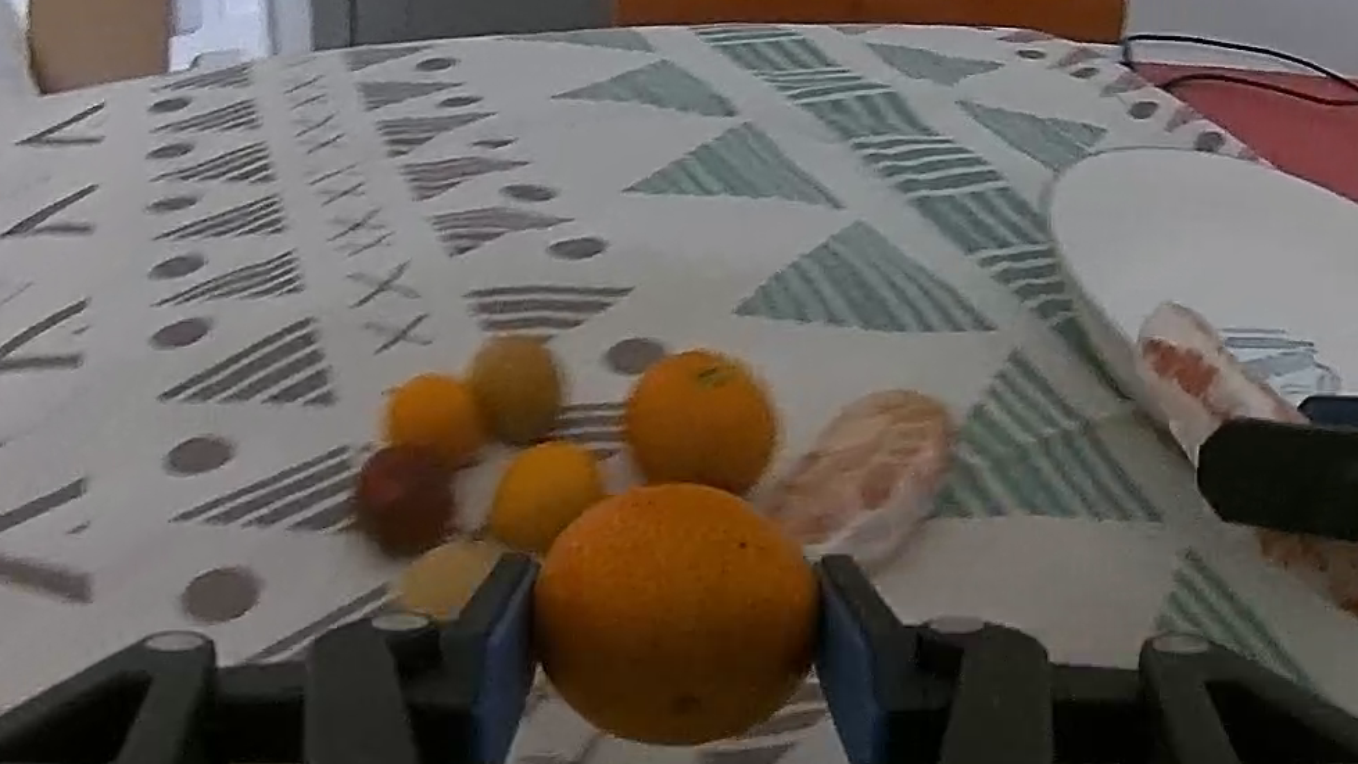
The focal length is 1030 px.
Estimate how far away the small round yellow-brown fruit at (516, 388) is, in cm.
26.7
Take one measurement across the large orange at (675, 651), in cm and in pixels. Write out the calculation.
Real span ≈ 3.6 cm
Opposite edges: (675, 484), (675, 745)
Span in the image = 745 - 484 = 261 px
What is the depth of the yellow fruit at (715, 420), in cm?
24.6
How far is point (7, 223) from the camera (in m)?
0.328
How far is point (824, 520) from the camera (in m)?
0.235
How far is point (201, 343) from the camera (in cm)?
27.6
